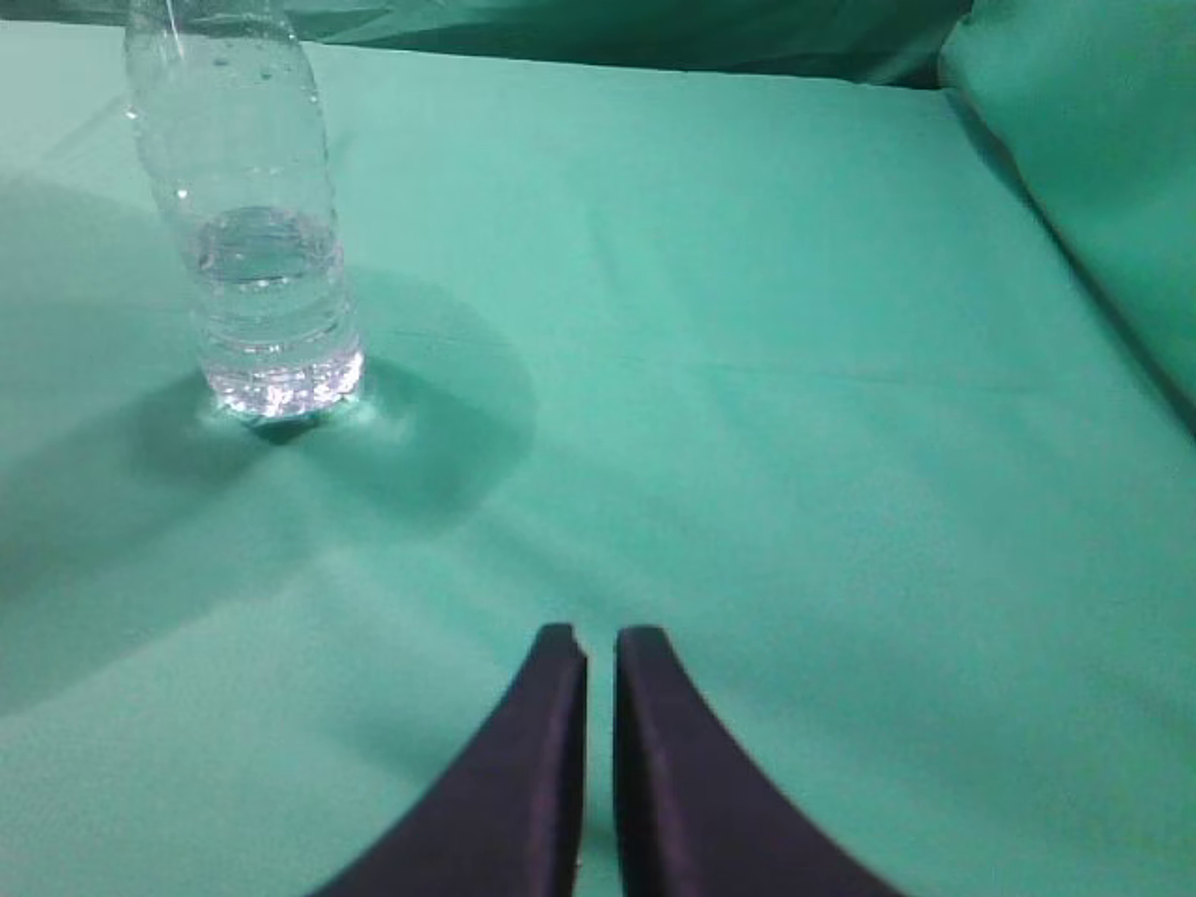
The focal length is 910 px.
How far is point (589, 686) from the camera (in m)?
0.263
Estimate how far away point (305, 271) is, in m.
0.316
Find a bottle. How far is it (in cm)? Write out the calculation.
Pixel: (249, 225)
Opposite edges: (166, 220), (333, 191)
Size in pixels = sqrt((333 - 166)^2 + (220 - 191)^2) = 169 px
Physical size: about 5.3 cm
Distance from the camera = focal length * physical size / size in pixels = 910 * 5.3 / 169 = 28.5 cm
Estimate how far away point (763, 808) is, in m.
0.075
